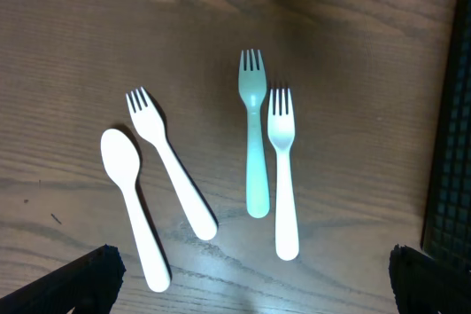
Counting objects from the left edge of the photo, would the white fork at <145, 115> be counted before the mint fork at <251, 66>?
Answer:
yes
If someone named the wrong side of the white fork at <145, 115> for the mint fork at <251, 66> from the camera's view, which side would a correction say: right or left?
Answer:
right
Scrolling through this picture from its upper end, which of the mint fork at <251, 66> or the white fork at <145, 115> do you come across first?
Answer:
the mint fork
